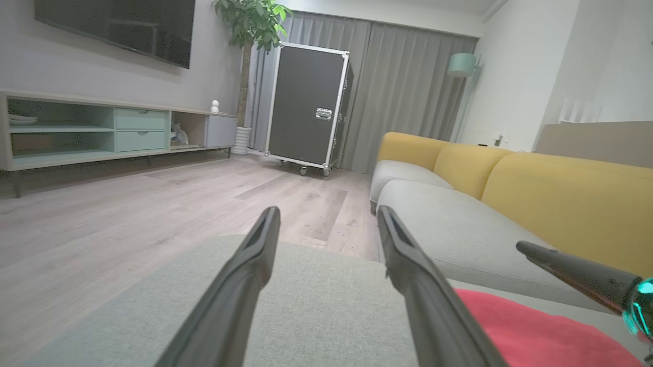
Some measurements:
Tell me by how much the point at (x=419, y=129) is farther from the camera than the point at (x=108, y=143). 6.3 feet
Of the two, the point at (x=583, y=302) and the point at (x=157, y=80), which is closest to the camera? the point at (x=583, y=302)
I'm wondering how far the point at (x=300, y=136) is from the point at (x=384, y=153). 3.2 feet
